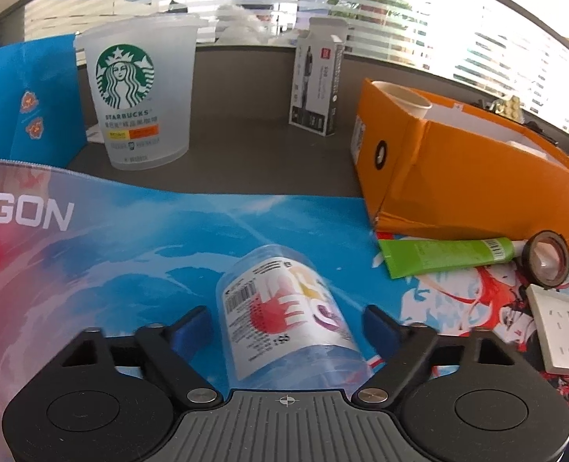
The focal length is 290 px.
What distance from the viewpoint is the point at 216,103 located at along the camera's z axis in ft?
1.481

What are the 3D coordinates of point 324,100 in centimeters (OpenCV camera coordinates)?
(5.7, -19.0, 39.2)

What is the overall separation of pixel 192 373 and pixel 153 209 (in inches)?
7.78

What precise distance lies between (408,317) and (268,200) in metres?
0.156

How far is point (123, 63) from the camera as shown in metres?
0.220

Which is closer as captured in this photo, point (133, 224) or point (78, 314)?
point (78, 314)

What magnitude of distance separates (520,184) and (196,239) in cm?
27.3

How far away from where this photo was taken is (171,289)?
174 mm

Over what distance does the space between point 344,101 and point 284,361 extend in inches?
17.73

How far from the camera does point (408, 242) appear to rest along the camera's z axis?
0.709 ft

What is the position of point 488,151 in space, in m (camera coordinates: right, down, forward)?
(0.156, -0.062, 0.177)

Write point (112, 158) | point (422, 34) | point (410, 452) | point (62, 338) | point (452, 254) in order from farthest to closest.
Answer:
point (422, 34)
point (112, 158)
point (452, 254)
point (62, 338)
point (410, 452)

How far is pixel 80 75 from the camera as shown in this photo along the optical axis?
14.44 inches

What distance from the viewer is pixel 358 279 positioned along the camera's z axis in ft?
0.633

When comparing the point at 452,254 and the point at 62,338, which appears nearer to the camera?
the point at 62,338

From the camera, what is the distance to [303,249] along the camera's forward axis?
8.40 inches

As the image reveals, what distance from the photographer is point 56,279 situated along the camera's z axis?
16.5 cm

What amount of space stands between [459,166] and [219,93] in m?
0.393

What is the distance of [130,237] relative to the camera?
0.207 m

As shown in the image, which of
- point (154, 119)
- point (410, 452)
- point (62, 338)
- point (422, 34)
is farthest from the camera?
point (422, 34)

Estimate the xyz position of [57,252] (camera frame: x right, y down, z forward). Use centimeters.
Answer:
(-18.8, 1.6, 18.6)

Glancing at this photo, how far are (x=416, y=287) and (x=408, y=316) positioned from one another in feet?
0.092

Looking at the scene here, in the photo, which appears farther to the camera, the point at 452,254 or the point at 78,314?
the point at 452,254
